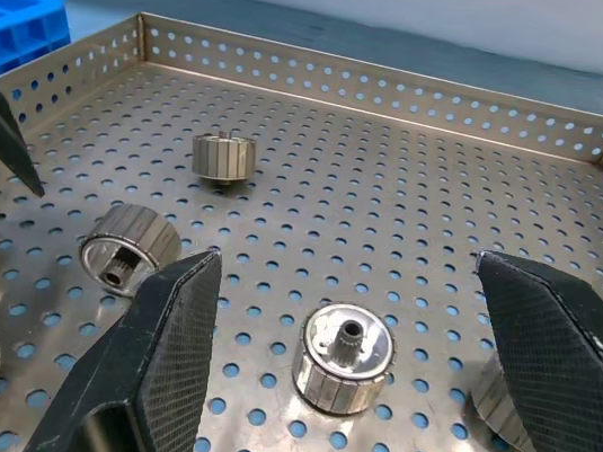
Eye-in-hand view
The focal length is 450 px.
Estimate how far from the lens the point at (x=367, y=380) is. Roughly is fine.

About 6 in.

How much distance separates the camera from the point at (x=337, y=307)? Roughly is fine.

About 7 in.

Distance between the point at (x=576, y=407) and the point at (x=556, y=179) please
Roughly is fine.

About 12 in.

